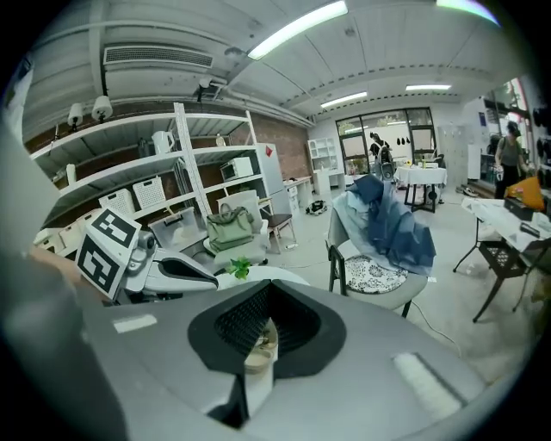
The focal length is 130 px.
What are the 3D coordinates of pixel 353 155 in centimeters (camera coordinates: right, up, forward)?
(281.6, 218.0, 393.6)

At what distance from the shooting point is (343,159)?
4.213 meters

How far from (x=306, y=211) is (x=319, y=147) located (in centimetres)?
262.4

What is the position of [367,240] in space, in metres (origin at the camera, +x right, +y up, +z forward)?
(0.526, -0.134, 0.636)

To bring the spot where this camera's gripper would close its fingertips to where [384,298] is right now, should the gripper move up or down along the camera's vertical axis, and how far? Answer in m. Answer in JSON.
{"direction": "down", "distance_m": 0.273}

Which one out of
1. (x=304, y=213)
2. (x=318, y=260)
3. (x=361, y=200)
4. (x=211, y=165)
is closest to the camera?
(x=361, y=200)

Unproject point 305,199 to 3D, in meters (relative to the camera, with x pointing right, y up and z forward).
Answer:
(0.757, 0.427, 3.076)

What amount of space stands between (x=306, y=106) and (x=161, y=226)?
439.6 cm

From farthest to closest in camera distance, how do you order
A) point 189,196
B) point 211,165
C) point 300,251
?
1. point 211,165
2. point 300,251
3. point 189,196

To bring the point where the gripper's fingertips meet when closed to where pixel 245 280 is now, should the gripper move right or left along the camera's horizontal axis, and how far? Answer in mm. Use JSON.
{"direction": "left", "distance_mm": 87}

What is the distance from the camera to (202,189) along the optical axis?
1209 mm

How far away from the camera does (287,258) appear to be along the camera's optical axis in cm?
148.6

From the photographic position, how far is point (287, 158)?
11.195ft

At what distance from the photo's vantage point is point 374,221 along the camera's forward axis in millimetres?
569

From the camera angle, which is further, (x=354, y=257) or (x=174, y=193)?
(x=174, y=193)

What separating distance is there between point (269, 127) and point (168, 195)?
273.9 centimetres

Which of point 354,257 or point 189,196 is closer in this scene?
point 354,257

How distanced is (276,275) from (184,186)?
69.73 inches

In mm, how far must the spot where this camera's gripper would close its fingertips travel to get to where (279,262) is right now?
1433

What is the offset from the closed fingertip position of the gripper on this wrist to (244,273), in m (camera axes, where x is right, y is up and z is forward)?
(-0.079, -0.115, 0.256)

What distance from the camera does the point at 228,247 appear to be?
1124 mm

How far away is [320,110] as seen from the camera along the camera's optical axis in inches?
136.16

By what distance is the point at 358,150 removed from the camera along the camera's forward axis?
3762 mm

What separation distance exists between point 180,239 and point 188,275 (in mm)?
1147

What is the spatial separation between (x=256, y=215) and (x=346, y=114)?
4761 millimetres

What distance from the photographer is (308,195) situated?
3.150 meters

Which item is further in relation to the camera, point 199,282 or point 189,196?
point 189,196
